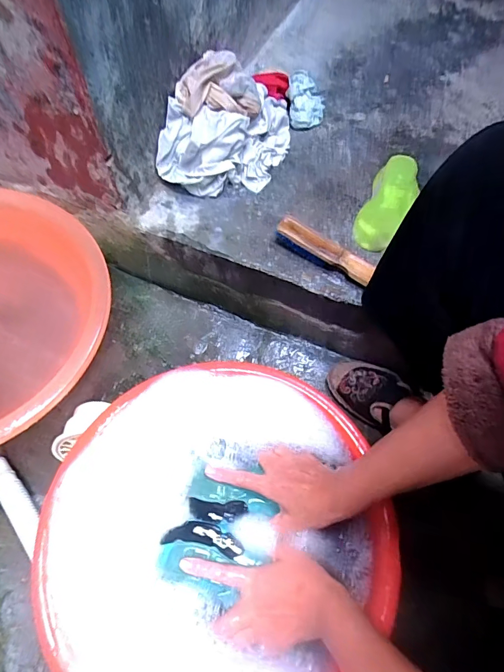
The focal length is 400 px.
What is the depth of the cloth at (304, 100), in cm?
83.3
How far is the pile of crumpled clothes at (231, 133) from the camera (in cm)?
72.1
